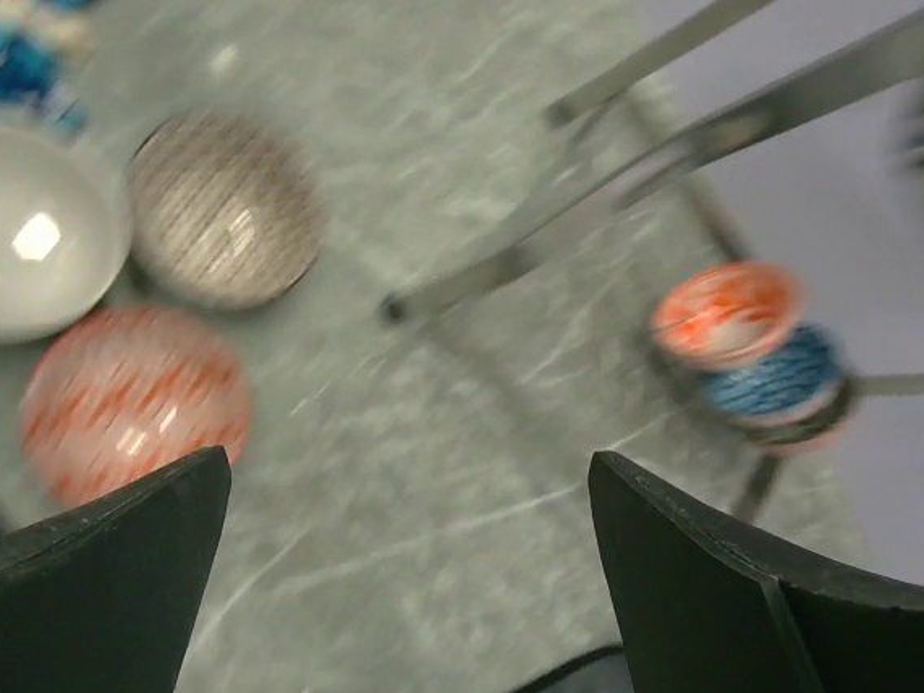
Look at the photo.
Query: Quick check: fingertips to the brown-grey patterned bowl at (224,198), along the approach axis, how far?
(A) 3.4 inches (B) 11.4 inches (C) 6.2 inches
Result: B
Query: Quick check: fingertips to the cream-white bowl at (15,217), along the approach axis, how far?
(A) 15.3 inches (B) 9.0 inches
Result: B
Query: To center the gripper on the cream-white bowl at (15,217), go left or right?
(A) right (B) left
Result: B
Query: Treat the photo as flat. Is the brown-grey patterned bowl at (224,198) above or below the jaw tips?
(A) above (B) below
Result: A
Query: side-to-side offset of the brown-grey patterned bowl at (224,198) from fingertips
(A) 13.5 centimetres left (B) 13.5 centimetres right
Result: A
